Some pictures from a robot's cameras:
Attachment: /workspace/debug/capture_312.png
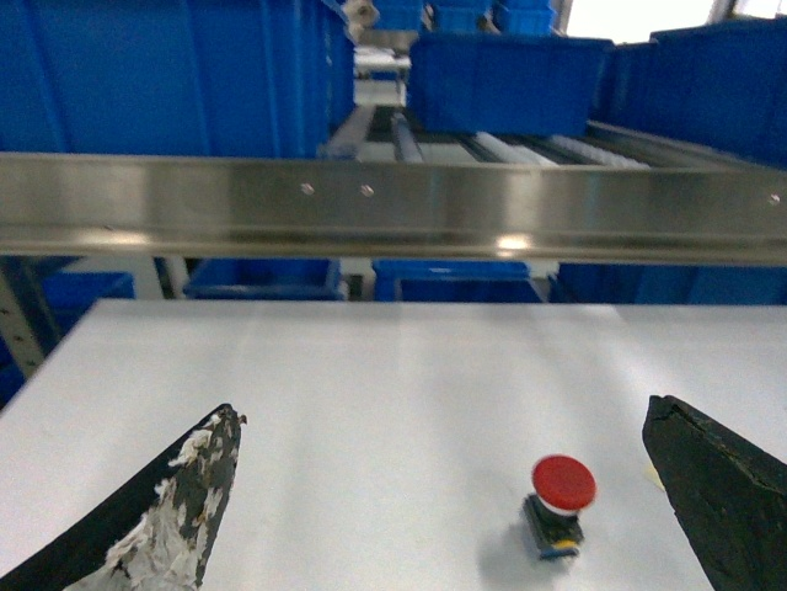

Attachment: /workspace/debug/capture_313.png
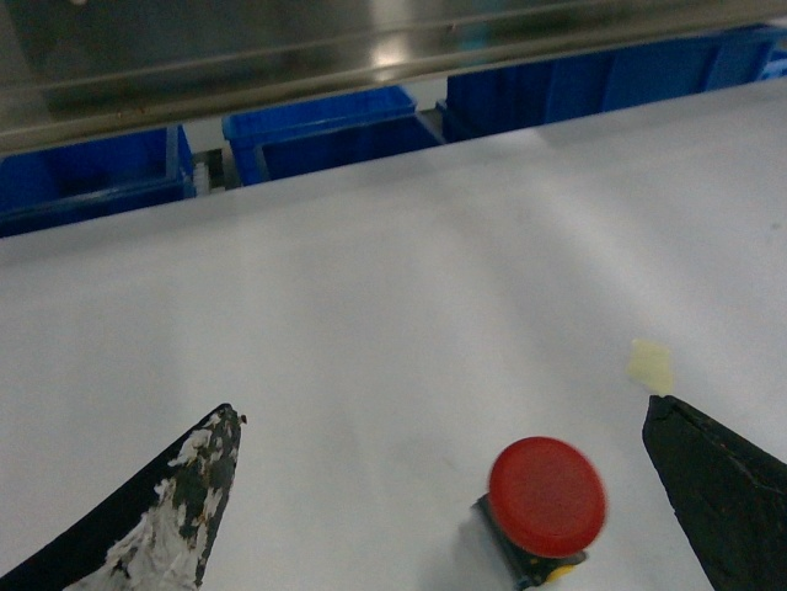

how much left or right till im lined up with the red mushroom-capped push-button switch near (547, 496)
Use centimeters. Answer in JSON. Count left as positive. {"left_cm": -4}
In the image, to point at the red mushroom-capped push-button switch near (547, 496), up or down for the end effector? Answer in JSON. {"value": "down"}
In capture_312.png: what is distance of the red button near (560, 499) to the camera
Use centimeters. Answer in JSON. {"value_cm": 29}
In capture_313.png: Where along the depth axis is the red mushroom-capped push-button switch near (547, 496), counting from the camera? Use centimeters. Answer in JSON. {"value_cm": 16}
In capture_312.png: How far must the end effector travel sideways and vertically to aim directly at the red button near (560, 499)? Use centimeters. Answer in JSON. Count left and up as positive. {"left_cm": -8, "up_cm": -17}
